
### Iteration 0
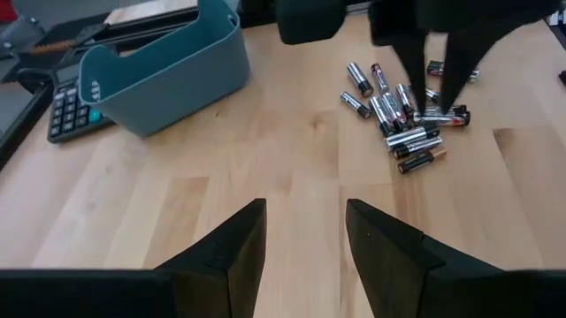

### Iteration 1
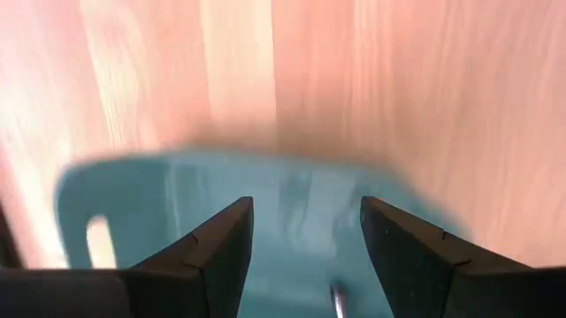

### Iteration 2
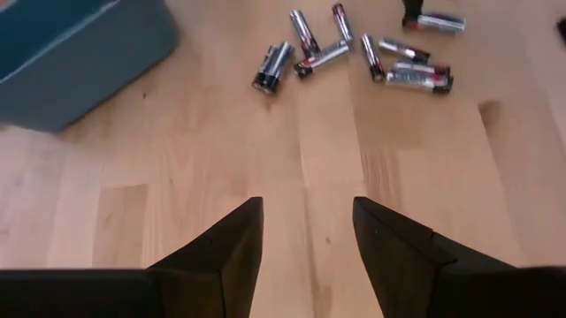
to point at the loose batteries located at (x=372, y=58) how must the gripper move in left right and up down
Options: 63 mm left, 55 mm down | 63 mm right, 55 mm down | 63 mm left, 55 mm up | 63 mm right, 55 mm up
63 mm right, 55 mm up

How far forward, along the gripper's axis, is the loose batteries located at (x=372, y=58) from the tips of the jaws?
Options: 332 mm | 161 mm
161 mm

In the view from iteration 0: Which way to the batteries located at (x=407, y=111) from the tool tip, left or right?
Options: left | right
right

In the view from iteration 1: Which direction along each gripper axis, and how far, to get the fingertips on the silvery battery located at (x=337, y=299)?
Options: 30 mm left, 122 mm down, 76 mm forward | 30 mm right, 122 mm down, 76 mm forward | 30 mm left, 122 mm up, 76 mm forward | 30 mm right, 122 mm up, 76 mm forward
30 mm right, 122 mm down, 76 mm forward

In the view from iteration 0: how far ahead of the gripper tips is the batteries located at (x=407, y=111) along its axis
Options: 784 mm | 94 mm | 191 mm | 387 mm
191 mm

